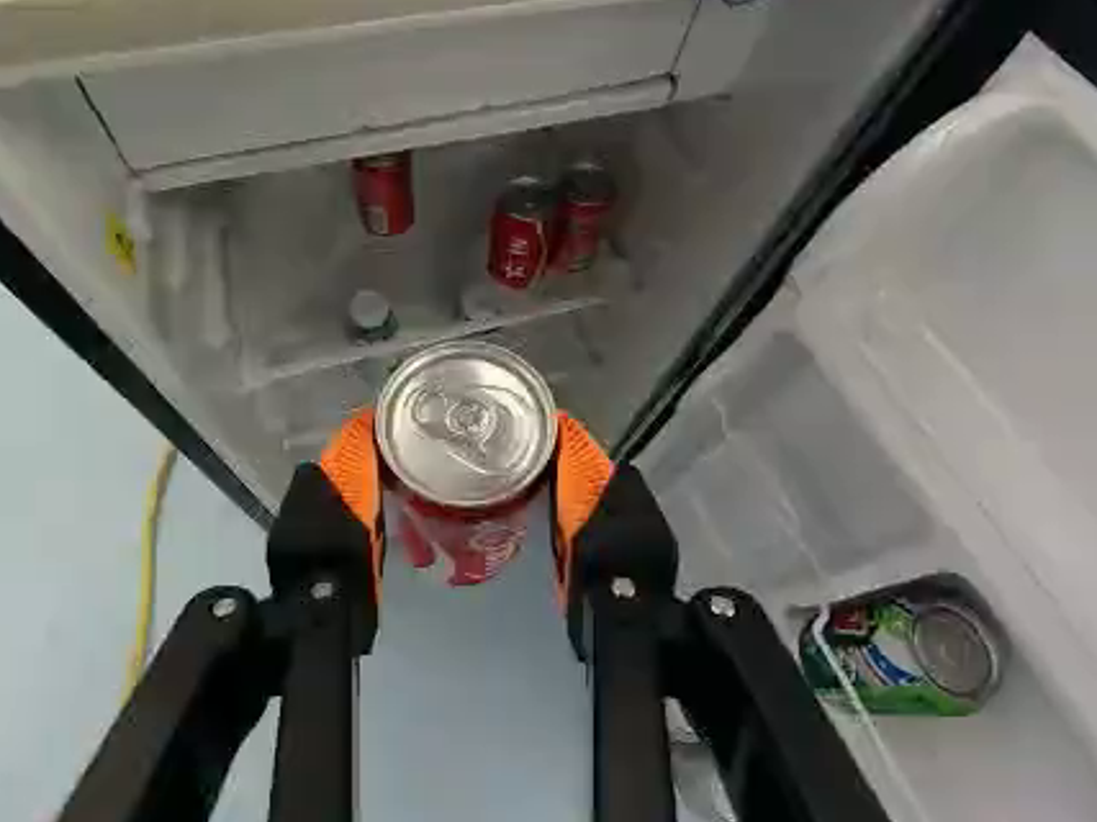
If a vertical crop line were drawn between the green can at (x=915, y=651) and the red soda can at (x=522, y=224), which side, right or left, should you keep to retain the green can at (x=915, y=651)?
a: left
b: right
=> b
Does the red soda can at (x=522, y=224) miss out on being the more distant of it and the green can at (x=915, y=651) from the lens?
a: yes
b: no
=> b
Is the x-value of the red soda can at (x=522, y=224) larger than that of the green can at (x=915, y=651) in the image?
a: yes
b: no
=> b
If you moved straight from the lens to each object at the same pace, which trip, to the red soda can at (x=522, y=224) or the green can at (x=915, y=651), would be slower?
a: the red soda can
b: the green can
=> a
Turned upside down by a half turn, would the image show the fridge at (x=915, y=317) in its right half?
a: no
b: yes
=> a
